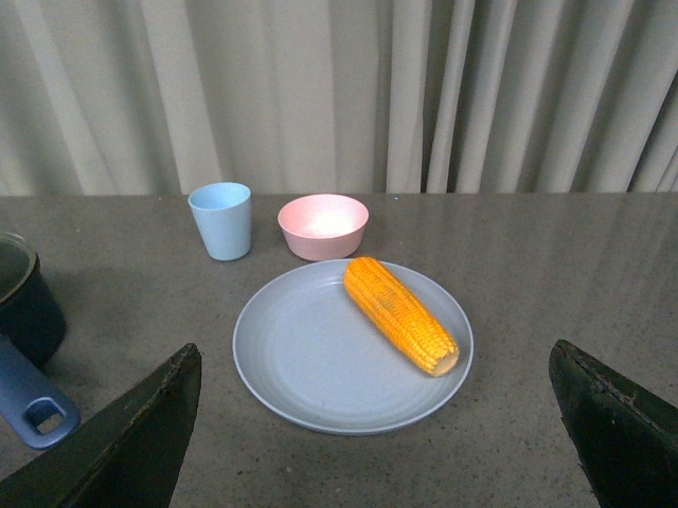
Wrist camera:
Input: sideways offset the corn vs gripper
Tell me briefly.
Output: Close to 39 mm to the right.
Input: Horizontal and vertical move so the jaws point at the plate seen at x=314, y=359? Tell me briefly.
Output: Shift 33 mm to the left and 217 mm down.
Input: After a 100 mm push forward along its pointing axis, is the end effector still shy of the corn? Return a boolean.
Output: true
